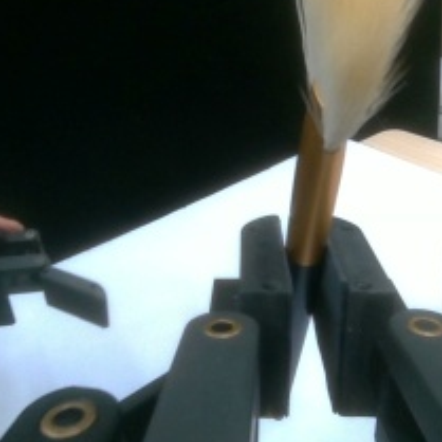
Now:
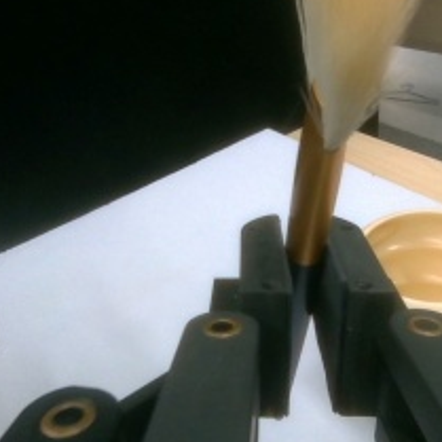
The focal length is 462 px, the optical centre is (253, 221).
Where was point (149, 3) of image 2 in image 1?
[215, 18]
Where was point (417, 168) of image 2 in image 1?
out of view
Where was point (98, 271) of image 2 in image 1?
[181, 268]
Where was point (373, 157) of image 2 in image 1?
out of view
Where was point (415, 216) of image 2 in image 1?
out of view
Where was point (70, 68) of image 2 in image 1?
[141, 81]
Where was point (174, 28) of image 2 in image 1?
[238, 42]
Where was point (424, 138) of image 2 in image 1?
out of view
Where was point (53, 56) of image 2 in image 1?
[126, 69]
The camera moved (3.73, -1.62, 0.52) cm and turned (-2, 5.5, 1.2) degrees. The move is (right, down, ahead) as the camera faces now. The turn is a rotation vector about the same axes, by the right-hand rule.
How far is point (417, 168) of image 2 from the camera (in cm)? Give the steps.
Same point in image 1: out of view, so can't triangulate
Depth by eye ≈ 55.8 cm
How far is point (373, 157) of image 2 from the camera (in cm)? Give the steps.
Same point in image 1: out of view, so can't triangulate
Depth by eye ≈ 59.4 cm
